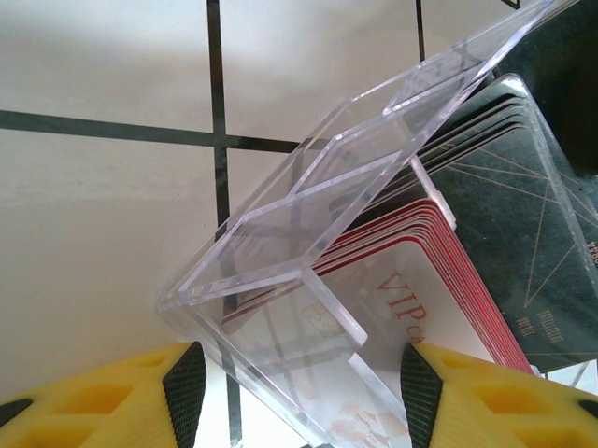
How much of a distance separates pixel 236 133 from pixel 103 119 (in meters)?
0.036

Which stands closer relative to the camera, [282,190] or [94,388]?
[94,388]

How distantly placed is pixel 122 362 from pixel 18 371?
21 mm

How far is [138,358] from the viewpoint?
8.1cm

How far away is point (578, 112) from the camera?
0.092 m

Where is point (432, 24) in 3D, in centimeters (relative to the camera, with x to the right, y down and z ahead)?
(6.2, -9.3, 17.0)

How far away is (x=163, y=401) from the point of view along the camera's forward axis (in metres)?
0.070

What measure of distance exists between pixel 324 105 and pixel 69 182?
0.274ft

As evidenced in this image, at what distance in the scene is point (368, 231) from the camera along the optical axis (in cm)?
7.4

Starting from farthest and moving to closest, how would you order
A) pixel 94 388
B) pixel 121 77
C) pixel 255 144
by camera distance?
pixel 255 144 > pixel 121 77 > pixel 94 388

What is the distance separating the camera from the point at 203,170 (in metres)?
0.103

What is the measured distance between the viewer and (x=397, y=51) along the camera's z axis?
15.5 cm

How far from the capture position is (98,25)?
0.292 ft

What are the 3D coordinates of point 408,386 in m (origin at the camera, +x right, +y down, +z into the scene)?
(0.026, 0.038, 0.087)

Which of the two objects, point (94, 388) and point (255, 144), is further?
point (255, 144)

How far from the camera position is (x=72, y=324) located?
0.084 meters

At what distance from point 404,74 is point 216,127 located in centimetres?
9.0

